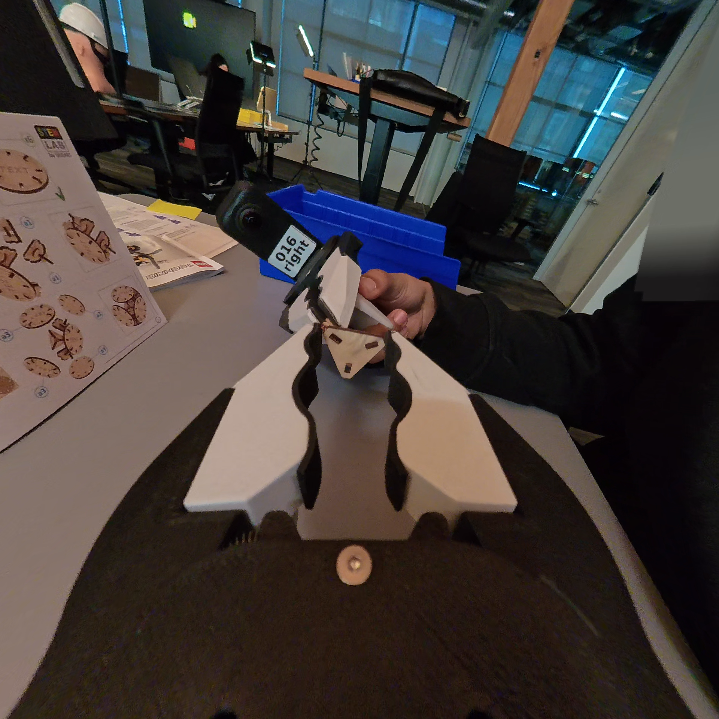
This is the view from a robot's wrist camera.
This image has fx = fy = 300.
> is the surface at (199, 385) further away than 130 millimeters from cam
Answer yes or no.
yes
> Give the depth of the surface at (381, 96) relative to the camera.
1288 millimeters from the camera.
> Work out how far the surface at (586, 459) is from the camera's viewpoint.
Depth: 314 millimeters.
